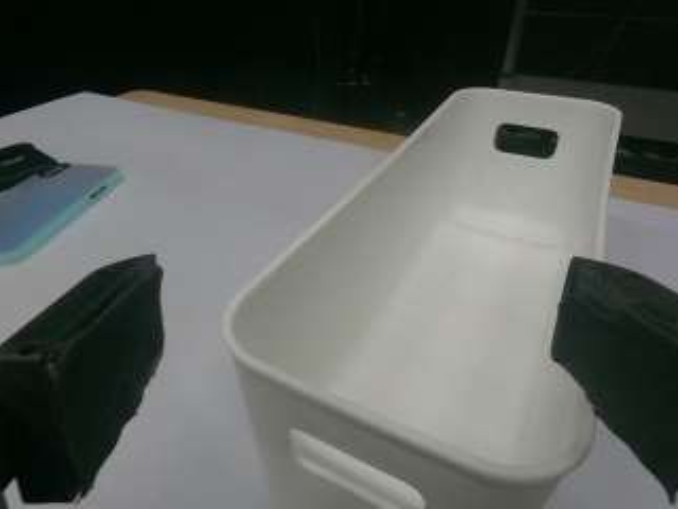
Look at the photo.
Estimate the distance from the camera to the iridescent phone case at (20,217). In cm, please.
Approx. 34.5 cm
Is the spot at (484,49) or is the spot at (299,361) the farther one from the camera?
The spot at (484,49)
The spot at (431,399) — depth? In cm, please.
Approx. 22.4 cm
